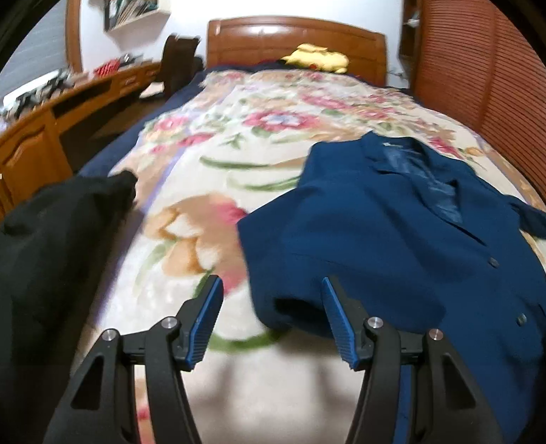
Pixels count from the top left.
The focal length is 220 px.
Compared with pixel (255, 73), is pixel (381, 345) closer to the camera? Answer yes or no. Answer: Yes.
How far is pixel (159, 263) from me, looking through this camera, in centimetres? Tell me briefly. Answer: The camera sees pixel (159, 263) at a depth of 20.7 cm.
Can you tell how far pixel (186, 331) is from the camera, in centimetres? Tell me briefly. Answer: The camera is separated from pixel (186, 331) by 6.9 cm.
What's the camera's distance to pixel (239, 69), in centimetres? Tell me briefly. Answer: Seen from the camera, pixel (239, 69) lies at a depth of 119.8 cm.
